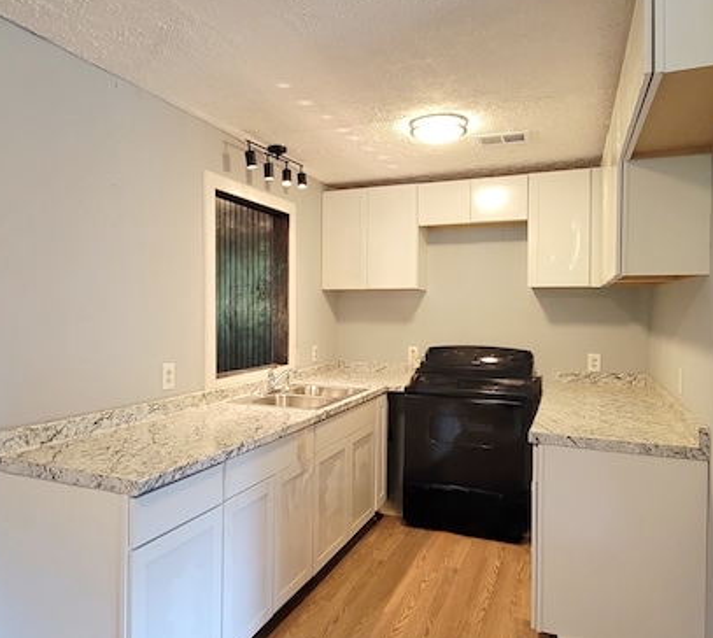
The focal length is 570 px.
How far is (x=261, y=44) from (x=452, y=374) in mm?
2377

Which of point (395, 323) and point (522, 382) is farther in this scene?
point (395, 323)

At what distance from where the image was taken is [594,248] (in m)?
3.46

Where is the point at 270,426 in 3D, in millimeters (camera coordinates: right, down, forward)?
(-347, 422, 2230)

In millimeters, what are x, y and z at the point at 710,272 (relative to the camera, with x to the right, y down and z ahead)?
(1147, -155, 2039)

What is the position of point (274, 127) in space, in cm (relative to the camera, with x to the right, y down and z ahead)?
(-41, -94, 276)

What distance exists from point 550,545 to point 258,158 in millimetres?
2274

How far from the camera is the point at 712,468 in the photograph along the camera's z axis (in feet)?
6.61

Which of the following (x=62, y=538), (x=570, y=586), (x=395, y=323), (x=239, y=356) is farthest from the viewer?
(x=395, y=323)

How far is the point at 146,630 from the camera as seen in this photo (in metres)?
1.54

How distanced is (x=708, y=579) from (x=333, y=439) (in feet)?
4.84

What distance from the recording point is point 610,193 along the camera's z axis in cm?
241

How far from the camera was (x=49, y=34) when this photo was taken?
1.76m

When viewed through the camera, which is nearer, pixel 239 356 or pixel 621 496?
pixel 621 496

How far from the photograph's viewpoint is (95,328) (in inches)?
79.6

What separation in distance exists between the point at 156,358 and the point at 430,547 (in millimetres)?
1849

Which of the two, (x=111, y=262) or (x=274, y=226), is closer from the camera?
(x=111, y=262)

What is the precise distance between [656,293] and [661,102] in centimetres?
218

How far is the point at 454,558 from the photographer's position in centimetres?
309

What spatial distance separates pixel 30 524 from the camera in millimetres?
1589

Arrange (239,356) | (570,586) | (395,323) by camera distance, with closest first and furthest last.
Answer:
(570,586) < (239,356) < (395,323)

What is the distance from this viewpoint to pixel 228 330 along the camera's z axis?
3009 millimetres

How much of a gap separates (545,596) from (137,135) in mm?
2378
